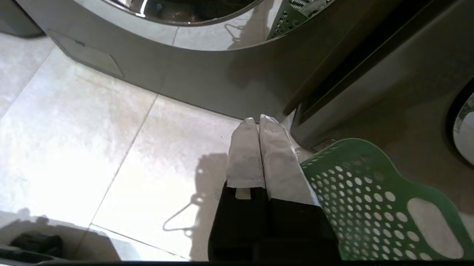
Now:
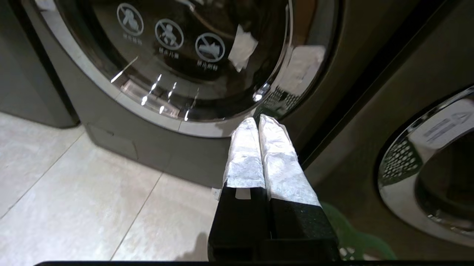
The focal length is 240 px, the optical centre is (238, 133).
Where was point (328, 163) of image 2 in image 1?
[378, 86]
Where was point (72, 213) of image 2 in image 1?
[56, 141]
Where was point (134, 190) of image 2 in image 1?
[126, 115]
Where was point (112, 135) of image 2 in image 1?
[85, 47]
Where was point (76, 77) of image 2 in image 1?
out of view
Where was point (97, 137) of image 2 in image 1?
[68, 49]
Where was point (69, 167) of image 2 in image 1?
[45, 88]
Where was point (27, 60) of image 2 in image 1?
out of view
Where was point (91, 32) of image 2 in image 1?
out of view
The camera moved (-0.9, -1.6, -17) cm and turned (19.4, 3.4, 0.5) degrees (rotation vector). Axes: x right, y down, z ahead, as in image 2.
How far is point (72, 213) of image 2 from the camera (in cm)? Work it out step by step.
In image 1: (56, 141)
Lens distortion: small
Without the rotation = (56, 141) rotated by (-19.4, -3.4, -0.5) degrees = (18, 231)
Shift in x = 18 - 72 = -54 px
Pixels from centre = 18 - 238 = -220 px
Depth = (focal length * move right - pixels from centre * move ahead) / shift = (240 * (-0.9) - (-220) * (-17)) / (-54) = (-216 - 3740) / (-54) = -3956 / (-54) = 73.3 cm
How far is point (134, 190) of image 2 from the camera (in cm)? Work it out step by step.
In image 1: (126, 115)
Lens distortion: small
Without the rotation = (126, 115) rotated by (-19.4, -3.4, -0.5) degrees = (104, 200)
Shift in x = 104 - 134 = -30 px
Pixels from centre = 104 - 238 = -134 px
Depth = (focal length * move right - pixels from centre * move ahead) / shift = (240 * (-0.9) - (-134) * (-17)) / (-30) = (-216 - 2278) / (-30) = -2494 / (-30) = 83.1 cm
